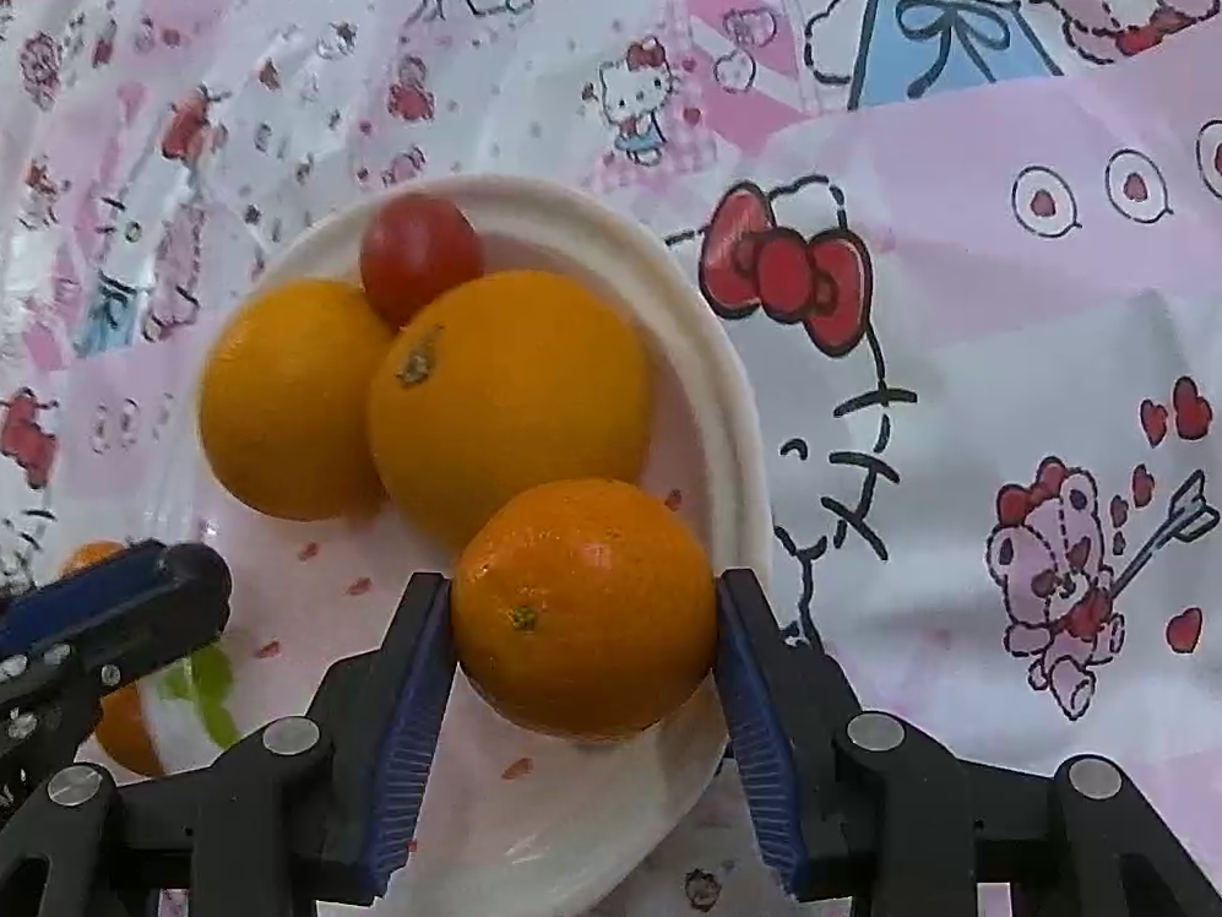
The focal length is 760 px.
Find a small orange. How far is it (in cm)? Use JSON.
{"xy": [585, 607], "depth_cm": 10.3}
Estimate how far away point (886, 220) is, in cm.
14.6
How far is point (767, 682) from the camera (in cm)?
8.8
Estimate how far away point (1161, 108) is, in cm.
11.6
